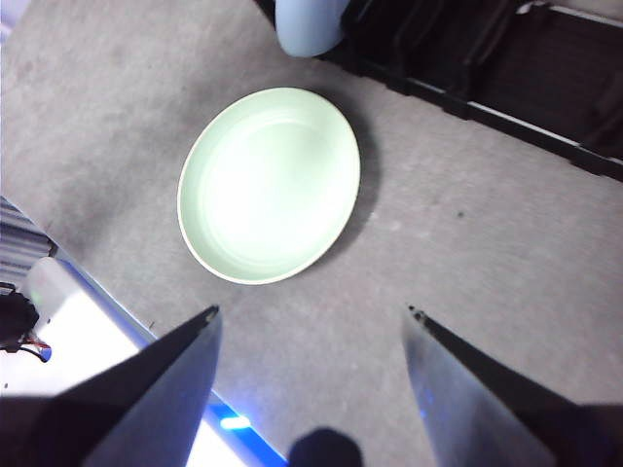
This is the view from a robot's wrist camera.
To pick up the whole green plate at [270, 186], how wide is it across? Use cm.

19.9 centimetres wide.

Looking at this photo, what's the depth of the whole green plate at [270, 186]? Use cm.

Around 44.8 centimetres.

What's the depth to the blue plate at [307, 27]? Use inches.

The camera is 15.0 inches from the blue plate at [307, 27].

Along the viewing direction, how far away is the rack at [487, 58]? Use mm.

Its depth is about 377 millimetres.

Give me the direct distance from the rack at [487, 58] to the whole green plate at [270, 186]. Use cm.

The distance is about 23.0 centimetres.

